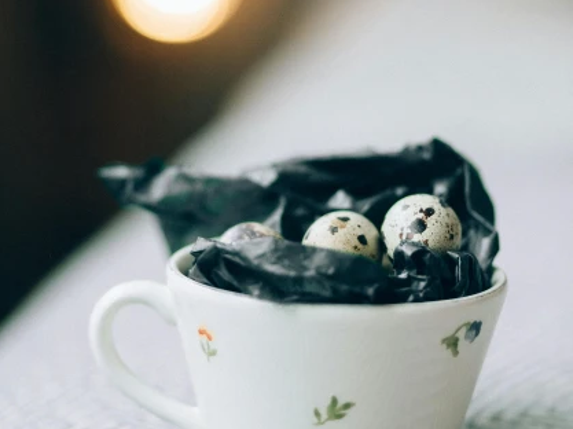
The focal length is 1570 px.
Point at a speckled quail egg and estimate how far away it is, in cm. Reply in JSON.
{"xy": [421, 224], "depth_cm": 51.3}
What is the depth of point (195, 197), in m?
0.588
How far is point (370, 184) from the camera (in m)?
0.573
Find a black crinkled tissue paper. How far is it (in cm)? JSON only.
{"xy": [302, 205], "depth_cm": 56.4}
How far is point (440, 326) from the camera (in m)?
0.473
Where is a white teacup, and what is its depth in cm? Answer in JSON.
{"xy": [316, 392], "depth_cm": 47.4}
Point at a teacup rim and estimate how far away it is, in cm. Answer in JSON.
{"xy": [335, 305], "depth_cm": 46.6}
